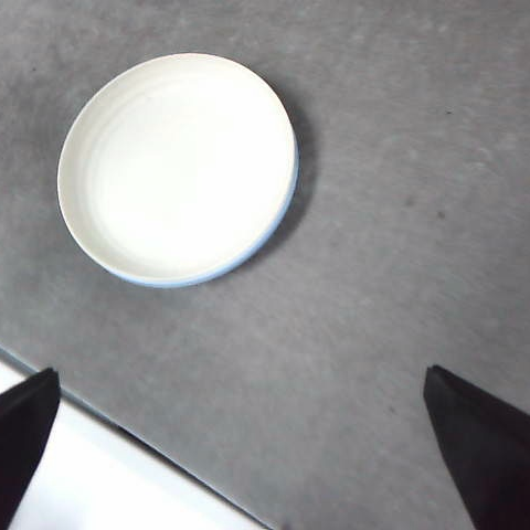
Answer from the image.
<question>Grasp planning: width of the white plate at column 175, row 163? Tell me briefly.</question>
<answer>20.0cm</answer>
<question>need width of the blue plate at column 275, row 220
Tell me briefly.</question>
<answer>About 20.0cm, judging by the image.</answer>
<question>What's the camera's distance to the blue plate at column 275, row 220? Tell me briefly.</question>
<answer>About 37.8cm from the camera.</answer>
